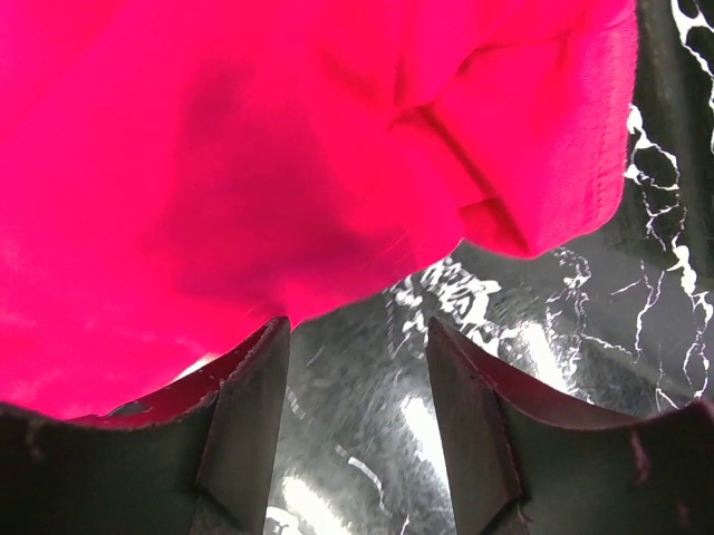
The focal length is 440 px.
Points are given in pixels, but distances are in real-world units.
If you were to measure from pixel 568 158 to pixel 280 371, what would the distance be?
0.347ft

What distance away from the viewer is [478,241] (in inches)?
5.90

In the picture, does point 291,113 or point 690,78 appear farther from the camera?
point 690,78

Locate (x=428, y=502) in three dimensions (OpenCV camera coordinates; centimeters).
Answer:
(3.3, 11.4, 21.4)

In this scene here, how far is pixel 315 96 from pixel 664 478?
3.80 inches

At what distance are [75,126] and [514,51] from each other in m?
0.11

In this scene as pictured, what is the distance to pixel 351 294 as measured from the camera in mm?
140

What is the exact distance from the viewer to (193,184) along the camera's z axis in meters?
0.11

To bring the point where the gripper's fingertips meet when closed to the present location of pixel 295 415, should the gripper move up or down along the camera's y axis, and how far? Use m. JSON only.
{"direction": "down", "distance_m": 0.040}

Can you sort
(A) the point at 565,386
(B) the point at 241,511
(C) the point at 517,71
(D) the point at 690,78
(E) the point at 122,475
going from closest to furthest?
(E) the point at 122,475 < (B) the point at 241,511 < (C) the point at 517,71 < (D) the point at 690,78 < (A) the point at 565,386

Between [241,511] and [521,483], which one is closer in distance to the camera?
[521,483]

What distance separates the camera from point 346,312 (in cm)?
17.1

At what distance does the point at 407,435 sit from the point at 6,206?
6.61 inches

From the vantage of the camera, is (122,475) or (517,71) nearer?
(122,475)

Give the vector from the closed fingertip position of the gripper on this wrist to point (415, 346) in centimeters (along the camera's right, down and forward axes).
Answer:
(2.4, 1.2, 3.5)

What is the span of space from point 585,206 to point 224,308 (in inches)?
4.58

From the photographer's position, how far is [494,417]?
0.08m

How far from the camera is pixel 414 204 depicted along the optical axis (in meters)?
0.12

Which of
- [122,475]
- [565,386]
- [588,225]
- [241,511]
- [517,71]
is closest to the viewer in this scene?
[122,475]

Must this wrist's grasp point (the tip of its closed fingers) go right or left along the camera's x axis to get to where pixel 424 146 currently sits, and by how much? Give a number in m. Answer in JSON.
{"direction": "right", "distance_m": 0.021}

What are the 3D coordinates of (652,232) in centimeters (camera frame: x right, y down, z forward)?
(13.2, -1.8, 19.7)

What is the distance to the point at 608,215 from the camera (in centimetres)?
14.1

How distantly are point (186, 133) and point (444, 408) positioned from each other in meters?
0.10

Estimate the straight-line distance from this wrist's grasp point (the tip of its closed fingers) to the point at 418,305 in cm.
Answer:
3.9

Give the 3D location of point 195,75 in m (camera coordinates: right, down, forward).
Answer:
(-0.037, -0.044, 0.097)

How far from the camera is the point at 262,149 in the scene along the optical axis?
0.11 metres

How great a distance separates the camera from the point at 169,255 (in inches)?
4.71
